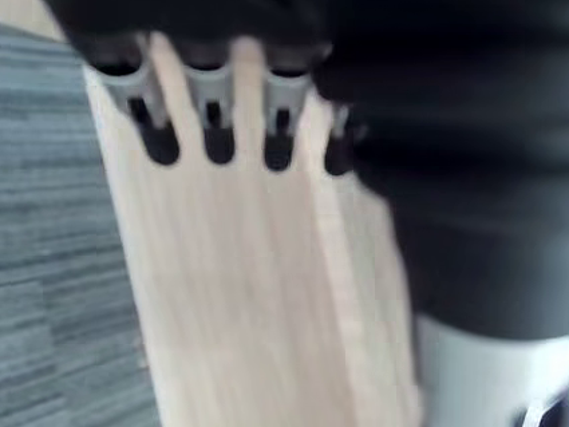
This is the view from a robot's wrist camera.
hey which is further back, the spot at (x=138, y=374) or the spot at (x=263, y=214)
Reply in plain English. Of the spot at (x=138, y=374) and the spot at (x=263, y=214), the one sitting further away is the spot at (x=263, y=214).
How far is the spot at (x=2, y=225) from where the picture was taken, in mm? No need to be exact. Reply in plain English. The spot at (x=2, y=225) appears at a camera distance of 512 mm.
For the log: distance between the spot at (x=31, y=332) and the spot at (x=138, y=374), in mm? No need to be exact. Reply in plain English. The Euclidean distance from the spot at (x=31, y=332) to the spot at (x=138, y=374) measures 157 mm.
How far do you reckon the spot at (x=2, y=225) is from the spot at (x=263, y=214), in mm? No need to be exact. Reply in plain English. The Euclidean distance from the spot at (x=2, y=225) to the spot at (x=263, y=214) measures 365 mm.
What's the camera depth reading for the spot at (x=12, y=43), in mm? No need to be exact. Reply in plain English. The range from the camera to the spot at (x=12, y=43) is 551 mm.
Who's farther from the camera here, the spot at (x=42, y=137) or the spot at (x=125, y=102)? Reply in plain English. Between the spot at (x=42, y=137) and the spot at (x=125, y=102), the greater distance from the camera belongs to the spot at (x=42, y=137).
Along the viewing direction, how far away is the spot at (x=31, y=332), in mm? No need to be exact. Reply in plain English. The camera depth at the spot at (x=31, y=332) is 512 mm.
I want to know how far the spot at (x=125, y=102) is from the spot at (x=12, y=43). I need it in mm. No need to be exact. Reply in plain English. distance from the spot at (x=125, y=102) to the spot at (x=12, y=43) is roughly 544 mm
